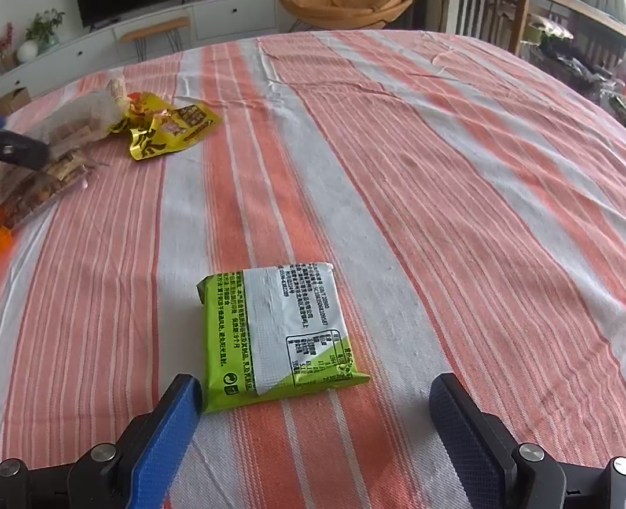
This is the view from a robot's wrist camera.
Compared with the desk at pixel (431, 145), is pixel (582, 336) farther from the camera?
no
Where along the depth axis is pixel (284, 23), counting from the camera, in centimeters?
approximately 229.9 centimeters
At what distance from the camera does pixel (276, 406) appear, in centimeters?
approximately 11.5 centimeters
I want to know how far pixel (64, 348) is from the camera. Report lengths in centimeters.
approximately 13.0 centimeters
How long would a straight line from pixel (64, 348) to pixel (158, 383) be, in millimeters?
approximately 55 millimeters
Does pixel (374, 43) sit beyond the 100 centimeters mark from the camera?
no
